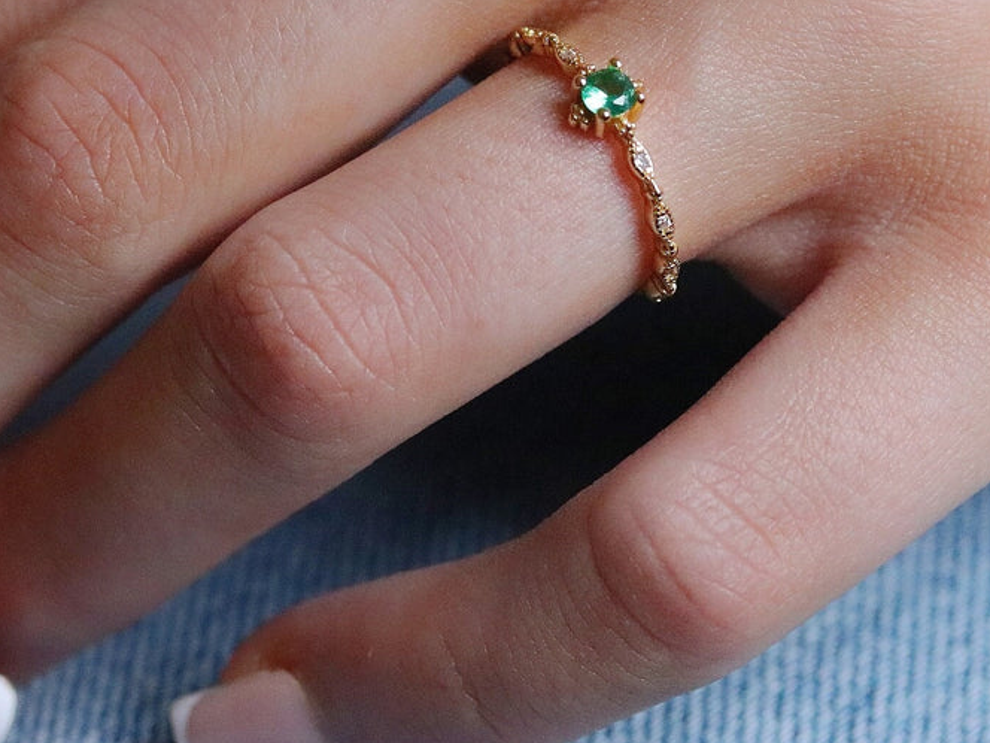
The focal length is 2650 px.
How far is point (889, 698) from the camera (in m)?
0.170
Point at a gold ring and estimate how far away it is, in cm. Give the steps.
Position in the image: (618, 117)
Opposite edges: (544, 29), (676, 290)
Apparent span = sqrt((676 - 544)^2 + (290 - 29)^2) = 292 px
Actual span ≈ 1.8 cm
Distance = focal length * actual span / apparent span = 2650 * 1.8 / 292 = 16.3 cm
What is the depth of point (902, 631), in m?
0.174
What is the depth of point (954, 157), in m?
0.163
